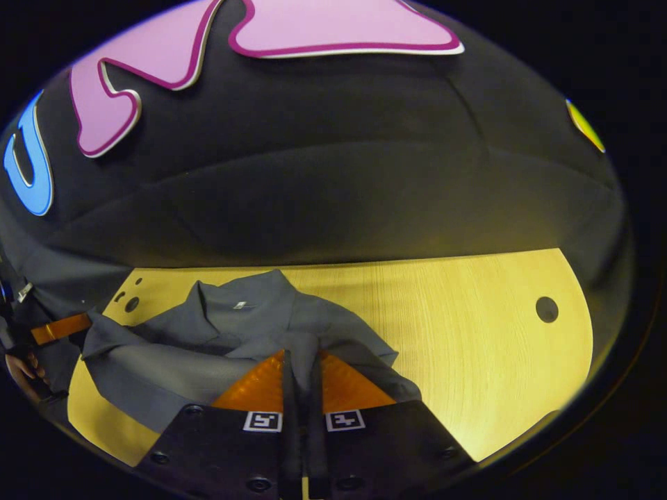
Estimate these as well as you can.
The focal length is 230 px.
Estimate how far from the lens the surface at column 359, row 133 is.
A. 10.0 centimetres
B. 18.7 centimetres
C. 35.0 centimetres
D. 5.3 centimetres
B

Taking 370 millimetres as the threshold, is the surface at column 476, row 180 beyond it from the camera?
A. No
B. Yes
A

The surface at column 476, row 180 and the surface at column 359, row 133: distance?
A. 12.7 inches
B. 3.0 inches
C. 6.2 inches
C

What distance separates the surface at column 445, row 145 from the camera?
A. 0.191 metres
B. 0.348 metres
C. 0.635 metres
A

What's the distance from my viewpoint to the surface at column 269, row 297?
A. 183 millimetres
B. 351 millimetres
B

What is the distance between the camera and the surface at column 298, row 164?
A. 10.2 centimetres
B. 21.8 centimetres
B

